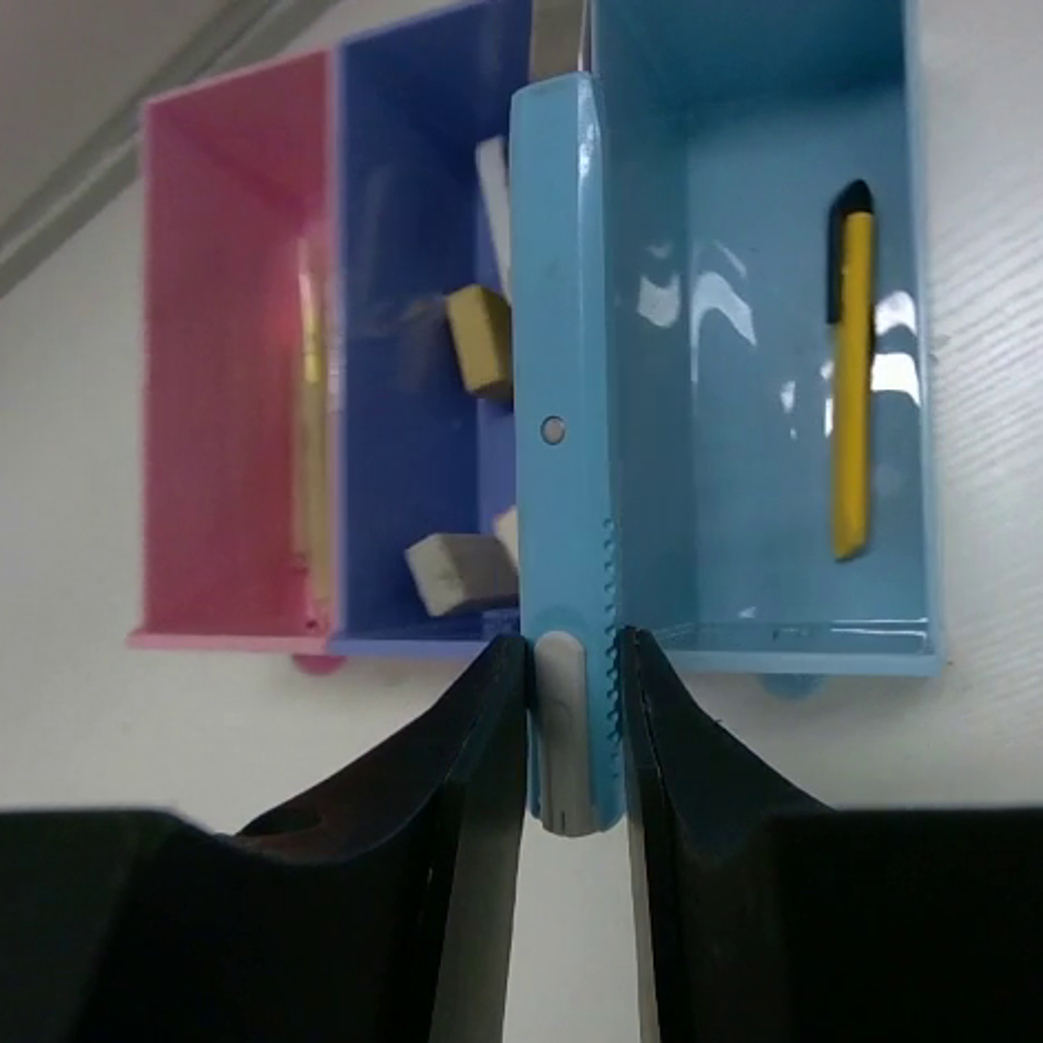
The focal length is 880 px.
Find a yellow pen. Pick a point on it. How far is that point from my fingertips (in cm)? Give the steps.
Where the fingertips would meet: at (578, 651), depth ≈ 14.9 cm
Yellow pen: at (853, 211), depth ≈ 24.5 cm
Forward = object depth - fingertip depth = 24.5 - 14.9 = 9.6 cm
Right of the fingertips ≈ 7.4 cm
Down from the fingertips ≈ -11.1 cm
Total distance = √(forward² + right² + down²) = √(9.6² + 7.4² + (-11.1)²) = 16.4 cm
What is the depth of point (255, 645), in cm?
23.5
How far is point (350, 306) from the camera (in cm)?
23.5
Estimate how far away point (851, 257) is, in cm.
24.2
